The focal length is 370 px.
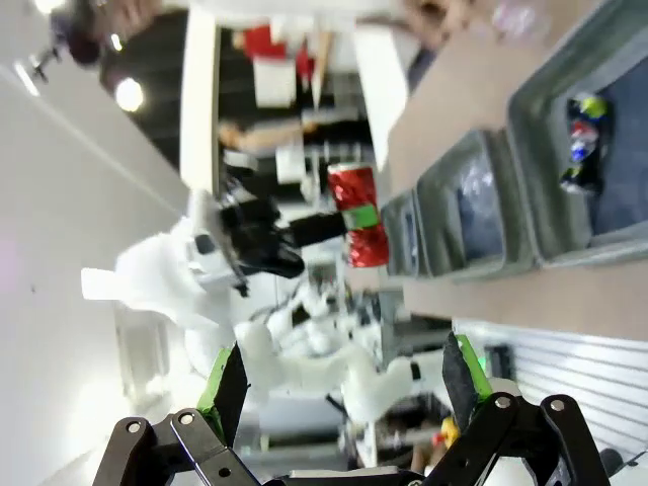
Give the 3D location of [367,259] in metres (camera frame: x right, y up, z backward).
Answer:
(0.053, -0.006, -0.442)

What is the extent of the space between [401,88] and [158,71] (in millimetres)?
4975

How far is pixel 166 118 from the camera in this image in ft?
17.220

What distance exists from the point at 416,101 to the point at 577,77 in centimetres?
64.0

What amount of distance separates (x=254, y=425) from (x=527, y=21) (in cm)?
619.2

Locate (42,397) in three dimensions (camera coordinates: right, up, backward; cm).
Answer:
(-146.1, -74.5, -142.7)

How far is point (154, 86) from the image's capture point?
16.432 ft

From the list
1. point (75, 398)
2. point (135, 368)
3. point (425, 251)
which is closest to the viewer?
point (425, 251)

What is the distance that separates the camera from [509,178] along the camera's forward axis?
0.492 meters

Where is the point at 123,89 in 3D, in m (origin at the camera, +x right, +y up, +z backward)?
(-2.859, 2.363, -4.412)

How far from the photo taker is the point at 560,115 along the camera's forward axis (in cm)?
39.4

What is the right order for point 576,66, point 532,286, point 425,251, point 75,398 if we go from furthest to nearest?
1. point 75,398
2. point 425,251
3. point 532,286
4. point 576,66

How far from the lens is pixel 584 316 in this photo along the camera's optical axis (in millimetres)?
402

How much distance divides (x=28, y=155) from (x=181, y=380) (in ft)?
9.292

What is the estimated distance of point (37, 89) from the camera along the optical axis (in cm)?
161.3

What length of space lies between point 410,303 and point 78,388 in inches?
78.16

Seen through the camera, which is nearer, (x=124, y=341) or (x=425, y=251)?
(x=425, y=251)

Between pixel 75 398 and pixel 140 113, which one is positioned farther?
pixel 140 113

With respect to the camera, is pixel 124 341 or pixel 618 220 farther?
pixel 124 341

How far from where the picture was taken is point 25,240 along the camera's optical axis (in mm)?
1538

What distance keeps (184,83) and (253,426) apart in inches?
219.63

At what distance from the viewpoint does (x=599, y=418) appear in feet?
1.591

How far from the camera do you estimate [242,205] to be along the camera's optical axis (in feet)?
1.429
